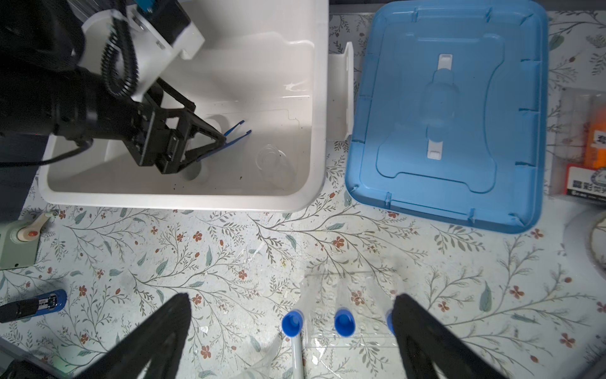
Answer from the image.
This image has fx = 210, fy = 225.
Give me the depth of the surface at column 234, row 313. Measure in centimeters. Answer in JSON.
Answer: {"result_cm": 33.8}
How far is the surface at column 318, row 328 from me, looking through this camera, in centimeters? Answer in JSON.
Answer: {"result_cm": 30.8}
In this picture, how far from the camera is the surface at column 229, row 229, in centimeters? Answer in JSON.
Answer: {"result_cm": 36.7}
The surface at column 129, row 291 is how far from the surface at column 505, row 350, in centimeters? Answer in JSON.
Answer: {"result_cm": 56.7}
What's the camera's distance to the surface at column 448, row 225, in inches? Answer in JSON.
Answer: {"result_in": 11.7}
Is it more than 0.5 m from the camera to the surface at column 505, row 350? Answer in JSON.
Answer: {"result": false}
